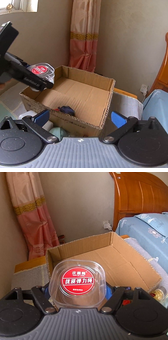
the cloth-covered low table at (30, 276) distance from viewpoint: 0.29 m.
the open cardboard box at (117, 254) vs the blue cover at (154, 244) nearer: The open cardboard box.
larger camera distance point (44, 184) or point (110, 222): Point (110, 222).
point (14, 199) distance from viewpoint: 0.39 m.
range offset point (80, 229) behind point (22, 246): 0.48 m.
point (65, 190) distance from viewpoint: 0.75 m.
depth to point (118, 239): 0.32 m.
